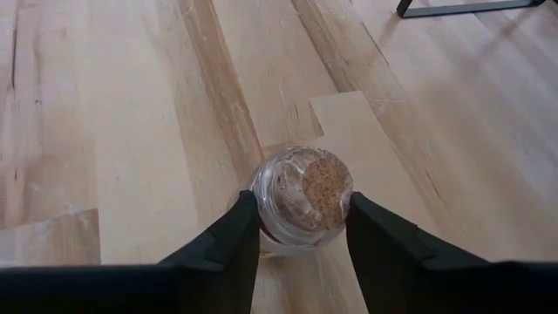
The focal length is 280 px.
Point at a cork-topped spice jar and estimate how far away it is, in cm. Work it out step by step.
Pixel: (301, 183)
Edge pixels: (293, 147), (313, 247)
Apparent size = √((313 - 293)² + (247 - 147)²) = 102 px
Physical size ≈ 3.9 cm
Distance from the camera = focal length × physical size / apparent size = 280 × 3.9 / 102 = 10.7 cm
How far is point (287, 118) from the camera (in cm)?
18.9
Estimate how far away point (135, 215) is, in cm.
14.4
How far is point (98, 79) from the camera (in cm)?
17.8
